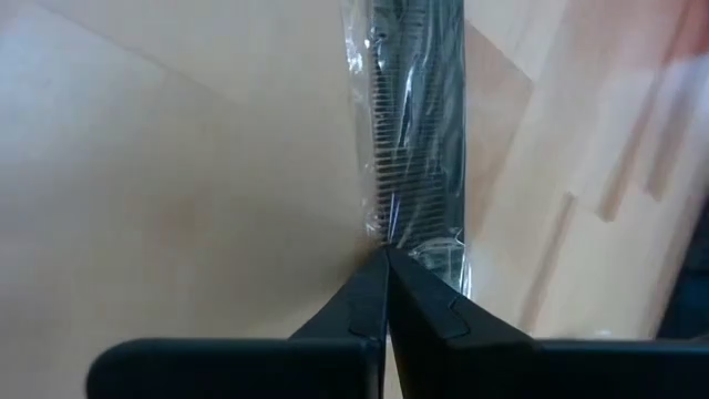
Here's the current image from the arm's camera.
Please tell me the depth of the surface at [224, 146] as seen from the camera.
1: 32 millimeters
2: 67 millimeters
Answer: 2
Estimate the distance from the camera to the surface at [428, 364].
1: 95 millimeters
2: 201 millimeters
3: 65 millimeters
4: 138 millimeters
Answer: 3
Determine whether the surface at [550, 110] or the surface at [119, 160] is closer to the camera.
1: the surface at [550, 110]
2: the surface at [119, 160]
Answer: 2
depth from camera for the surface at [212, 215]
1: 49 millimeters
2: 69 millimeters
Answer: 2
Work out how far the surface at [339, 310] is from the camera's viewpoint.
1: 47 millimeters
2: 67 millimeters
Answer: 2
